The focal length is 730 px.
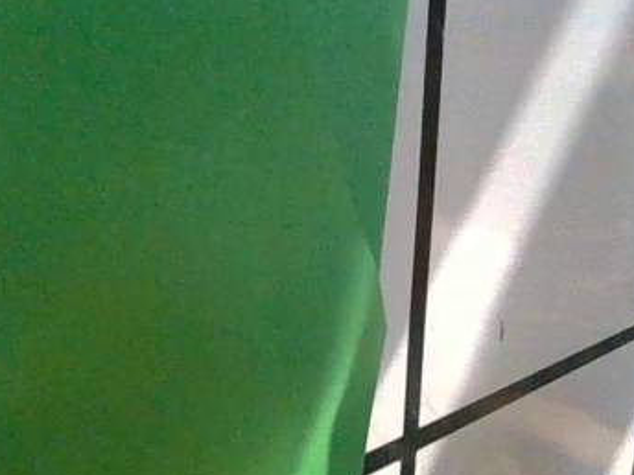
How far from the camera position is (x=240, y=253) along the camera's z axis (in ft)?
0.26

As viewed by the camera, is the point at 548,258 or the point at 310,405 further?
the point at 548,258

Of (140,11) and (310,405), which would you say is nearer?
(140,11)

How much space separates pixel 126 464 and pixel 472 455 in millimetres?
76

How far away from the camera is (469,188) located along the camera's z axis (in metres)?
0.11

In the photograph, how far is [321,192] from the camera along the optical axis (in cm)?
8.5

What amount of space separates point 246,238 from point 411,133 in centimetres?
3.4

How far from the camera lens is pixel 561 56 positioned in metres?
0.13

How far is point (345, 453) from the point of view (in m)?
0.10

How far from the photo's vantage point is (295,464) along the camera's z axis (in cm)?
8.9

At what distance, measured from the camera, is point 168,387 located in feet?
0.24

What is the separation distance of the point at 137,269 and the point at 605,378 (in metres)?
0.13

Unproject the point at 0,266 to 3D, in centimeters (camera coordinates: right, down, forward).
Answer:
(-2.7, 0.2, 6.0)

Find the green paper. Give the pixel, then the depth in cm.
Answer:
(89, 162), 6.5 cm

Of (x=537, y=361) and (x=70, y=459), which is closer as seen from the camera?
(x=70, y=459)

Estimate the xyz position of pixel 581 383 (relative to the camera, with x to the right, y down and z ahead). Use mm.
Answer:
(56, 32, 157)

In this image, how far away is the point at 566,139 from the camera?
133mm
